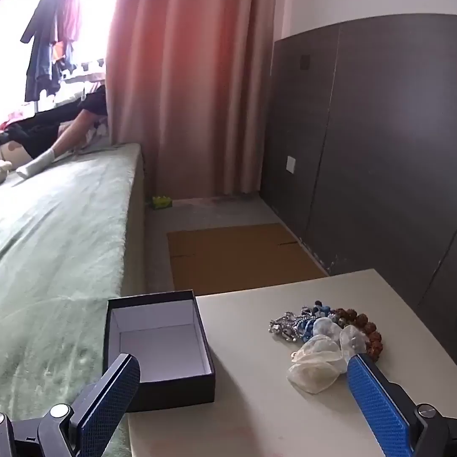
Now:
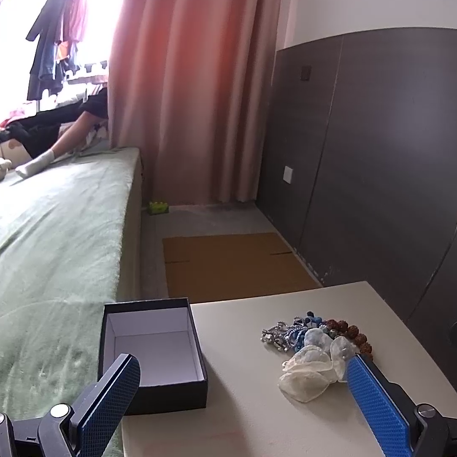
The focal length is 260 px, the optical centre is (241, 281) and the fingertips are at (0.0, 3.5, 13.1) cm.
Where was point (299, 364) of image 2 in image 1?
[308, 354]
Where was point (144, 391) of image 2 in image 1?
[150, 387]
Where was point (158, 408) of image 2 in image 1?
[165, 404]
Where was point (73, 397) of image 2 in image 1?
[76, 396]
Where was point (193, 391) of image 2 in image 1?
[200, 385]
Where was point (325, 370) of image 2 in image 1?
[334, 360]
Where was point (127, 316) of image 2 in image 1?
[132, 311]
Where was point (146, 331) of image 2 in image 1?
[151, 325]
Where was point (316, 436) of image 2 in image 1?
[326, 429]
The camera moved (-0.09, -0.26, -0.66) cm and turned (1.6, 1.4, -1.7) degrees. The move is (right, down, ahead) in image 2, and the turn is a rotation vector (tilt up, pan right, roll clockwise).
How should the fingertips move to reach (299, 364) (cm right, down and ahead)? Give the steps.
Same point in image 1: (308, 354)
Lens distortion: small
With the camera's turn undone = (308, 354) rotated by (-1.6, -1.4, 1.7) degrees = (299, 363)
Parallax in y = 363 − 364 = -1 px, too small to triangulate
Estimated depth ≈ 27.4 cm
Right of the camera ≈ 6.4 cm
Down from the camera ≈ 9.2 cm
From the fingertips = (right, down, depth) − fingertips = (6.4, 9.2, 27.4) − (0.0, 3.5, 13.1) = (6.4, 5.7, 14.3) cm
Between the fingers? no
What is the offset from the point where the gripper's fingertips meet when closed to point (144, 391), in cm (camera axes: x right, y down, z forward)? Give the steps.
Same point in image 1: (150, 387)
Lens distortion: too large to triangulate
Estimated depth ≈ 20.2 cm
Right of the camera ≈ -8.5 cm
Down from the camera ≈ 9.7 cm
From the fingertips = (right, down, depth) − fingertips = (-8.5, 9.7, 20.2) − (0.0, 3.5, 13.1) = (-8.5, 6.2, 7.1) cm
Between the fingers? no
